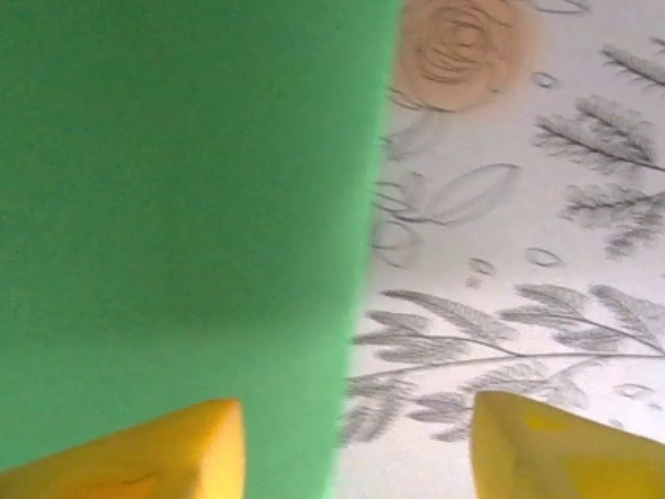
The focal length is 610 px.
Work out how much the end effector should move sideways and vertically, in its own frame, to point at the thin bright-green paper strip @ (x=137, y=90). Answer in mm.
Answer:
45 millimeters to the left and 38 millimeters up.
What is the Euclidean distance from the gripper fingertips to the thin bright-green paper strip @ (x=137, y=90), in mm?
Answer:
About 78 millimeters.
